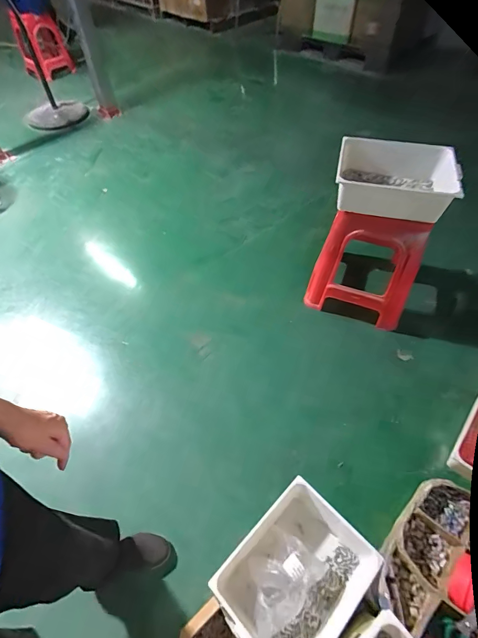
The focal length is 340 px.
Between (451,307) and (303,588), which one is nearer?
(303,588)

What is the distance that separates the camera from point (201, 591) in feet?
3.046

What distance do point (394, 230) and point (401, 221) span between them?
0.120 ft

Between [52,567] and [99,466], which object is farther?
[99,466]

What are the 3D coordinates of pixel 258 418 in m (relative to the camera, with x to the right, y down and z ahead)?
(0.071, 0.373, 1.275)

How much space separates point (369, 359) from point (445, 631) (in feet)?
2.630

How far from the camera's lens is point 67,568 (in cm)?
52.3

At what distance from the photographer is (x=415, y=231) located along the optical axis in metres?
1.161

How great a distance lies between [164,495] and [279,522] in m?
0.369

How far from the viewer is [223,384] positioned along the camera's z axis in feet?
4.447

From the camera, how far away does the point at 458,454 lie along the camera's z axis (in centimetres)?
104.6

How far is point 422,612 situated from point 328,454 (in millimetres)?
441

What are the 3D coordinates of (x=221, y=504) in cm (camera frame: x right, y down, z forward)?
(-5.5, 58.5, 107.8)

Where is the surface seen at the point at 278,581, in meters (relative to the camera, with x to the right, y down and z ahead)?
(0.099, 0.665, 0.868)

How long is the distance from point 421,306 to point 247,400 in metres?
0.956

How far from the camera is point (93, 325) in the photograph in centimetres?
146.3

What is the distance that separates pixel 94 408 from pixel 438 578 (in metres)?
1.173

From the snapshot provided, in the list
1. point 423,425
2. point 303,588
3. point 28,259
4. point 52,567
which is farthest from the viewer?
point 28,259

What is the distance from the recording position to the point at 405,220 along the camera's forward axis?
3.726ft

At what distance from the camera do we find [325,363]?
4.507ft

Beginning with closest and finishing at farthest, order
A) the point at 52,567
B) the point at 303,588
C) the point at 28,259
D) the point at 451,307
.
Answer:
the point at 52,567
the point at 303,588
the point at 451,307
the point at 28,259

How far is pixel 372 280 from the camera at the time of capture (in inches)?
63.63

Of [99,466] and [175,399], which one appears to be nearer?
[99,466]
